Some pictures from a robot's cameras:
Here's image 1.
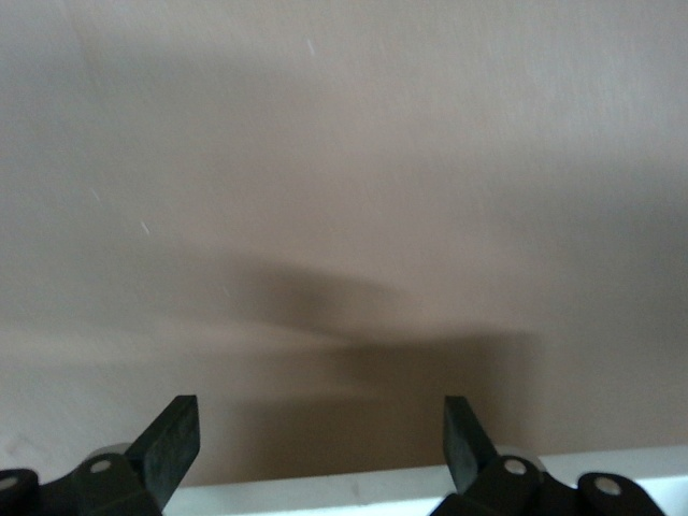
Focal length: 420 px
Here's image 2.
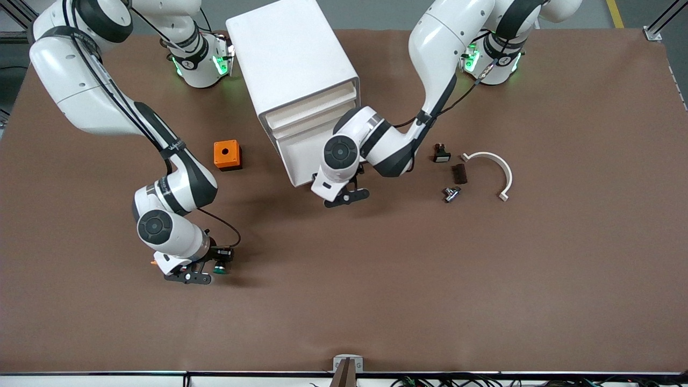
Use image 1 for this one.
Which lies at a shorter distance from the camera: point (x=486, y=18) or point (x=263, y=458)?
Point (x=486, y=18).
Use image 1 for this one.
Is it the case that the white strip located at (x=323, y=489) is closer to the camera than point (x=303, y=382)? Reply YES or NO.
YES.
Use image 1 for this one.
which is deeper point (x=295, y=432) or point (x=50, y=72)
Point (x=295, y=432).
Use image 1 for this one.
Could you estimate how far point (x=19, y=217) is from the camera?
0.191 metres.
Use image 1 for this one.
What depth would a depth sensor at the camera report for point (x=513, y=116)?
0.170 metres.
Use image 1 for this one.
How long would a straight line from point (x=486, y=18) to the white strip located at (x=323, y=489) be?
0.191 metres.
